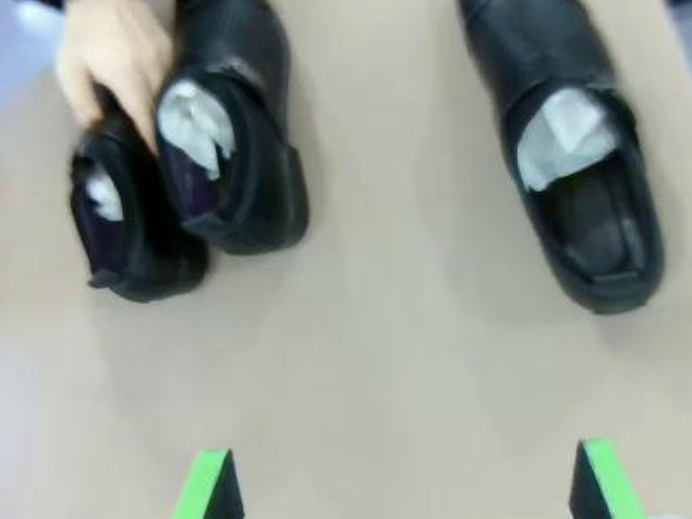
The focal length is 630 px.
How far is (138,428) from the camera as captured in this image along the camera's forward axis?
1.816ft

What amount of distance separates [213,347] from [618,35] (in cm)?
39.7

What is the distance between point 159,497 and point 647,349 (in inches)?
17.41

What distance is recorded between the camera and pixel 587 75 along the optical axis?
315mm

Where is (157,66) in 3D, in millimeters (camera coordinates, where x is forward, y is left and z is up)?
(446, 143, 146)

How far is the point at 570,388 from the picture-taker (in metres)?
0.396

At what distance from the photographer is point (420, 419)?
44.0cm

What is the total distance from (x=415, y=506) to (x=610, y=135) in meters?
0.295

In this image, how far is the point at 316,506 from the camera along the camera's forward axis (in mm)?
475

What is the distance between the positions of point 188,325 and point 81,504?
25.9cm

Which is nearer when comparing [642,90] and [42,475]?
[642,90]

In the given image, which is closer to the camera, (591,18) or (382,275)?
(591,18)

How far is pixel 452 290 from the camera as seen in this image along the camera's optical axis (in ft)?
1.415

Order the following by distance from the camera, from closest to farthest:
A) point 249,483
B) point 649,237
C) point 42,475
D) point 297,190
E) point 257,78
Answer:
point 649,237
point 257,78
point 297,190
point 249,483
point 42,475

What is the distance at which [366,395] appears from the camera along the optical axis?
458mm

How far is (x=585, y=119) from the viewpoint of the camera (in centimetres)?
32.2

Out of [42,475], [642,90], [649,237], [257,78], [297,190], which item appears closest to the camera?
[649,237]

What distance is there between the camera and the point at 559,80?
31.0 cm

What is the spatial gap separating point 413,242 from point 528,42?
0.533ft

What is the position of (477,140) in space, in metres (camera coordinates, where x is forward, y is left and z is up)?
(0.426, -0.090, 0.083)

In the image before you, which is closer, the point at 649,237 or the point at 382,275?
the point at 649,237

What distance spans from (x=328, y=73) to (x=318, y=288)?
167 mm

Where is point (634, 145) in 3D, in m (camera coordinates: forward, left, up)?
(0.317, -0.157, 0.064)
